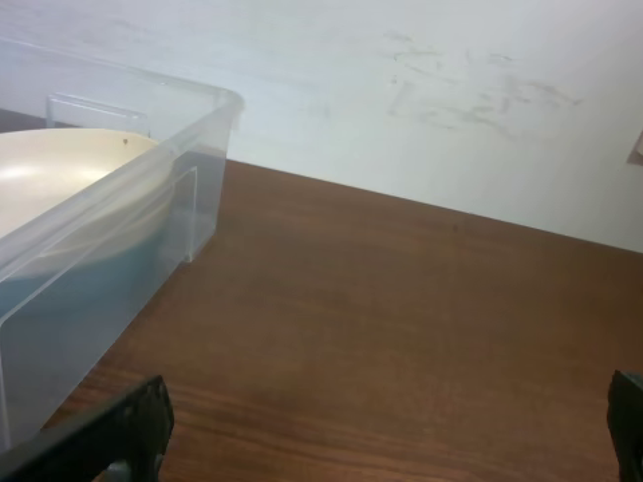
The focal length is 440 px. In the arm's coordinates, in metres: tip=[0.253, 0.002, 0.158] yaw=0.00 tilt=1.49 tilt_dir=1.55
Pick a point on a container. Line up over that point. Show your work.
Container: pixel (48, 308)
Where the gripper would land: below the image
Error right in the image ≈ -0.149 m
Error up in the image ≈ 0.105 m
Image right, in the arm's axes = (cos(yaw), sin(yaw)) = (cos(0.00), sin(0.00)) = (1.000, 0.000)
Image up, in the arm's axes = (-sin(yaw), cos(yaw)) = (0.000, 1.000)
Move = error right × image right + error up × image up = -0.149 × (1.000, 0.000) + 0.105 × (0.000, 1.000) = (-0.149, 0.105) m
New position = tip + move = (0.253, 0.002) + (-0.149, 0.105) = (0.104, 0.107) m
Distance to move = √((-0.149)² + 0.105²) = 0.182 m
Lined up to begin with (within 0.02 m)? 0.182 ≥ 0.02, so no
